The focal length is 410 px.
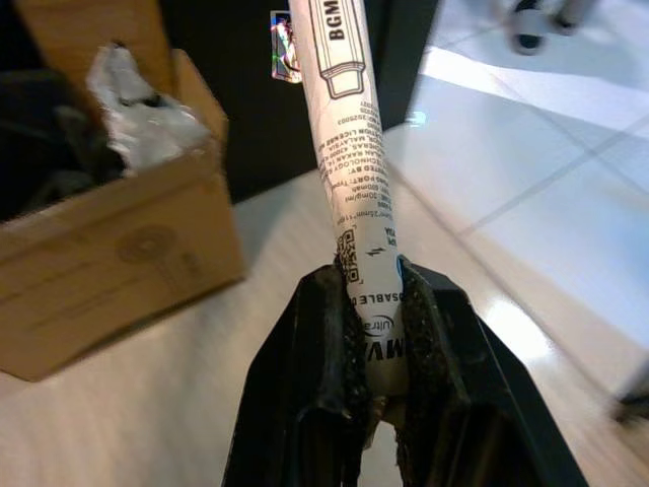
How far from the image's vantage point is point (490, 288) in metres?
0.868

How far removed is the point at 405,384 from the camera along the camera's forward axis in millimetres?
76

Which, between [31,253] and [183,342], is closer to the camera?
[31,253]

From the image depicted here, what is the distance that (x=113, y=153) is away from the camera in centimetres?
49.2

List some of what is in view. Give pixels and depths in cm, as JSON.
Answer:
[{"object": "white printed tube", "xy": [350, 172], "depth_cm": 9.4}]

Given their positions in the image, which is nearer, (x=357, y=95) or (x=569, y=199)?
(x=357, y=95)

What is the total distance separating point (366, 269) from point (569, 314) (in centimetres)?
92.3

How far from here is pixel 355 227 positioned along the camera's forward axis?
0.292ft

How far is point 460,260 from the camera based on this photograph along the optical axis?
904 mm

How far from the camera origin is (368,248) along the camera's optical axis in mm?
86

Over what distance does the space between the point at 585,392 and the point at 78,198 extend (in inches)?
34.81

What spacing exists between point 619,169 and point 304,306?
1315 mm

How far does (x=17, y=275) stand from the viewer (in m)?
0.501

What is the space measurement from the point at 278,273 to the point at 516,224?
0.571 metres

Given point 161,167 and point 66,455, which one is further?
point 66,455

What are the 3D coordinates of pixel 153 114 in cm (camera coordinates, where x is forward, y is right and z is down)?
(49.3, -20.3, -14.9)

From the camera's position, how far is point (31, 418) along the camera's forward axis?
68.8 centimetres

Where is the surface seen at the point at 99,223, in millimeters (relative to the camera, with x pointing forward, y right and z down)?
(509, -277, -18)
